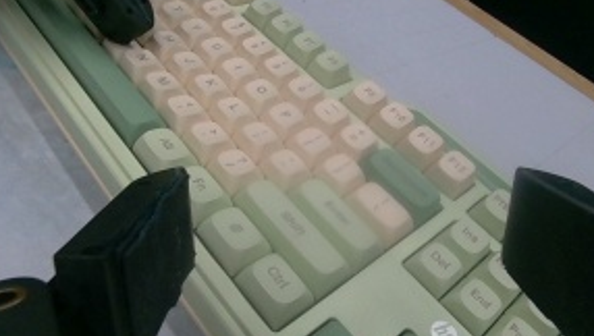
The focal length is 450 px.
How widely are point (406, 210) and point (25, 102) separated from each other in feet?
0.591

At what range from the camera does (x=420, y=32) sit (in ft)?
1.280

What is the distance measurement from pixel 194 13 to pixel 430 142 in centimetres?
14.4

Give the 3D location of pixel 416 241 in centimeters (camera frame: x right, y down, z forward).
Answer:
(4.8, 3.0, 18.0)

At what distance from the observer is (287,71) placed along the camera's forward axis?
8.93 inches

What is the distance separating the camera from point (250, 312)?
0.476 ft

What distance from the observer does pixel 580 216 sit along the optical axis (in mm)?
77

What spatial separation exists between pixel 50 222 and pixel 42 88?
0.226ft

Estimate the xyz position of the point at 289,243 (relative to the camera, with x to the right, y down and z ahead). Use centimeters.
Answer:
(-0.2, 2.7, 16.0)

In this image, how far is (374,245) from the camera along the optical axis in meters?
0.168

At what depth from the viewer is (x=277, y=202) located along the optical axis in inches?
6.72

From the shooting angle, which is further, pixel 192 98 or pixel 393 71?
pixel 393 71

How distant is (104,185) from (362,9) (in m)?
0.284

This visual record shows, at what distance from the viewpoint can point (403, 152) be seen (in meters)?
0.210

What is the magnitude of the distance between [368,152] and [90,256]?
0.152 meters

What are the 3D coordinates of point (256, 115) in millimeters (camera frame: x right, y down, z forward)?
(-19, -24, 210)

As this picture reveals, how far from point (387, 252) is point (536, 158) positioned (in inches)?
7.17

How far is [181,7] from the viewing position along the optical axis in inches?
9.85

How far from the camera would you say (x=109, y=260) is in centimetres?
6.5

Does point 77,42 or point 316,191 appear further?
point 77,42

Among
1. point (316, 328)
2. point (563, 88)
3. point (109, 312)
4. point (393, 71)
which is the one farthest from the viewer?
point (563, 88)

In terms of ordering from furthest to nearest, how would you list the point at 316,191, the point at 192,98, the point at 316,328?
the point at 192,98
the point at 316,191
the point at 316,328

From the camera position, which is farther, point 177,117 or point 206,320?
point 177,117
